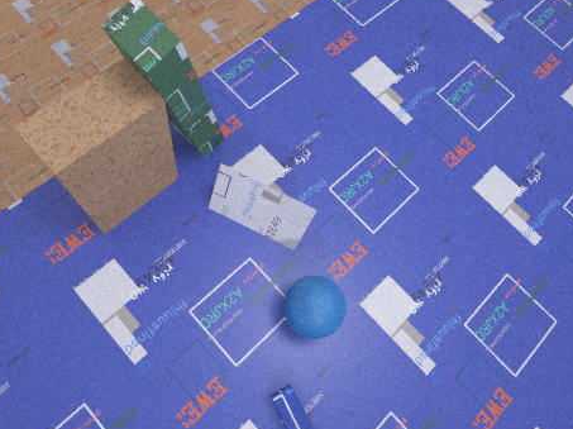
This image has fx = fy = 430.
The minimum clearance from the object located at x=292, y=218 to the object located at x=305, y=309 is 0.043 m.
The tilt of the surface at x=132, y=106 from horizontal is 0°.
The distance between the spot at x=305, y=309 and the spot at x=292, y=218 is 0.098 m.
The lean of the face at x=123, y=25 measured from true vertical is 76°.
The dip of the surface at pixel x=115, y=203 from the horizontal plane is 90°.
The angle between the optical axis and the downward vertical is 21°.
